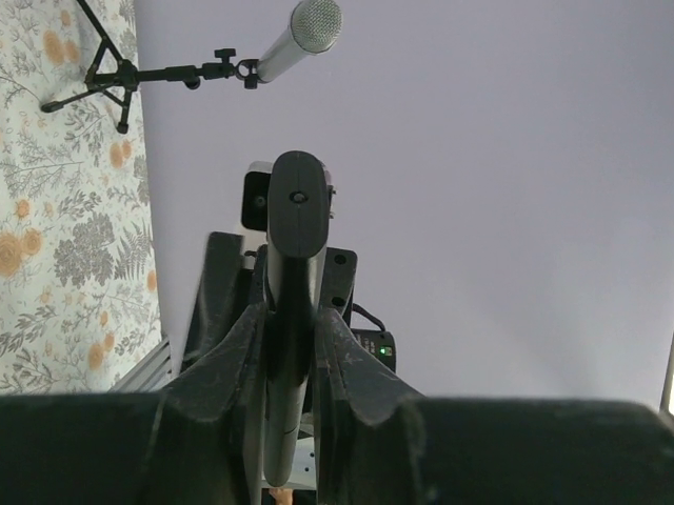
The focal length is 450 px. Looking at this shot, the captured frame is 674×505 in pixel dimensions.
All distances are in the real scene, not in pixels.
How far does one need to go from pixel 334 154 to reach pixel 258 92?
17.3 centimetres

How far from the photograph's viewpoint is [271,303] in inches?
4.48

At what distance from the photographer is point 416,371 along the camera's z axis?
88.3 centimetres

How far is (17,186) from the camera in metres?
0.459

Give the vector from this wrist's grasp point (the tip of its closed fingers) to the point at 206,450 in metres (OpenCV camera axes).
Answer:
(0.000, 0.001, -0.102)

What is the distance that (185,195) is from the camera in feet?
2.706

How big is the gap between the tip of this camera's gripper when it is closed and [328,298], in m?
0.098

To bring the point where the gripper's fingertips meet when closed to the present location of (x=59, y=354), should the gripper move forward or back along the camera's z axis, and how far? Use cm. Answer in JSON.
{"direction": "forward", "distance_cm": 37.7}

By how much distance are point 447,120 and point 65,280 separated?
0.643m

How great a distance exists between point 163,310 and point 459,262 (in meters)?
0.570

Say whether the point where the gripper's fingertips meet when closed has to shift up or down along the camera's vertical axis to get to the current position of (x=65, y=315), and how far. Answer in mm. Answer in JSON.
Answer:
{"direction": "down", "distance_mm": 58}

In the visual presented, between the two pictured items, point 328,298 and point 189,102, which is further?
point 189,102

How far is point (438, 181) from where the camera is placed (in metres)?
0.816

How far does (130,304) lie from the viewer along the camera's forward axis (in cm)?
71.8

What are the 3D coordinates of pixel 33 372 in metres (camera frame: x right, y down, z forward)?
(-0.342, 0.136, 0.479)

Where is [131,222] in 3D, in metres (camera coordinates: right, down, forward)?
(-0.340, -0.050, 0.723)

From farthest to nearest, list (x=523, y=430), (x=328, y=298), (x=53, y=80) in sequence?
(x=53, y=80)
(x=328, y=298)
(x=523, y=430)

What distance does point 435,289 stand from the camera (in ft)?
2.797

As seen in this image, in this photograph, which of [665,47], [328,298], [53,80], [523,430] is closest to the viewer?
[523,430]

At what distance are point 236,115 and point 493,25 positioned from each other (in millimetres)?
457

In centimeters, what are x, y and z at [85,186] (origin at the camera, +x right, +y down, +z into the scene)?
(-34.3, -9.0, 59.2)

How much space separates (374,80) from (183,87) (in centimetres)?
33.8

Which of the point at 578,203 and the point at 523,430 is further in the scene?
the point at 578,203

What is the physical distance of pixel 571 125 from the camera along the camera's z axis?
0.793m

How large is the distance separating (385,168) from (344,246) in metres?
0.158

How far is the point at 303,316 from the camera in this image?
0.114 m
